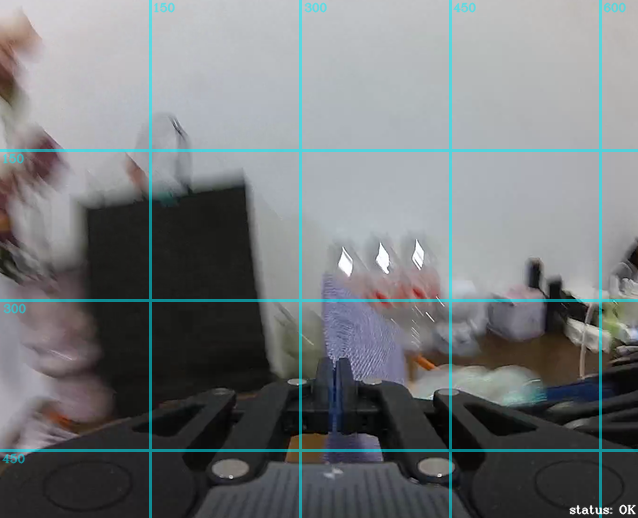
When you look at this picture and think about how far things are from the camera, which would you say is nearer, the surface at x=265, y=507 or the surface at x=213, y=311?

The surface at x=265, y=507 is closest.

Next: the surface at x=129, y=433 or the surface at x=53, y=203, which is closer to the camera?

the surface at x=129, y=433

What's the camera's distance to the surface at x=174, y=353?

Looks like 43.5 cm.

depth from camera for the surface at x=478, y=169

The depth is 61.1 cm.

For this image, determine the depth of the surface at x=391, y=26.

I'd say 53.6 cm.

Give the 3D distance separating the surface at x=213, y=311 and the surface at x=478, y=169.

Roughly 53.3 cm.

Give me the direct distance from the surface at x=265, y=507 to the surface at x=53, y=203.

I get 62.8 cm.

